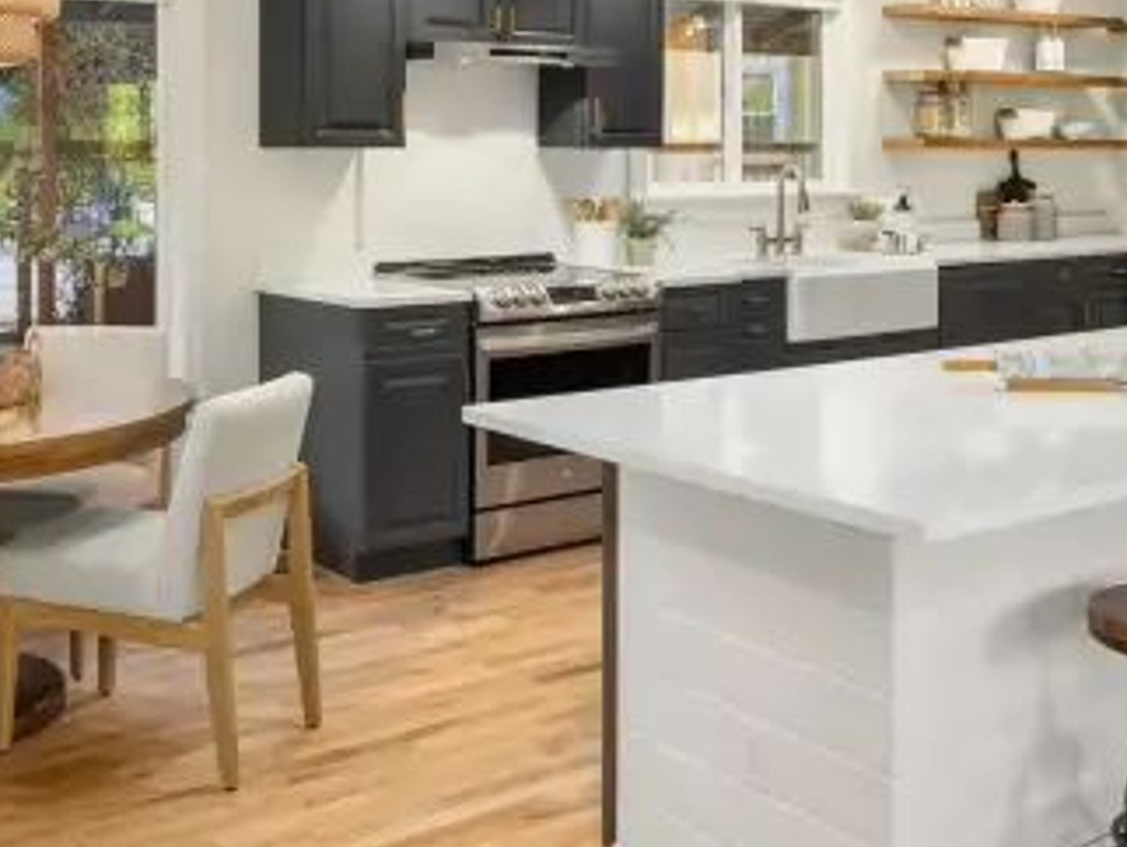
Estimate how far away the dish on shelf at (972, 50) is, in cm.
753.9
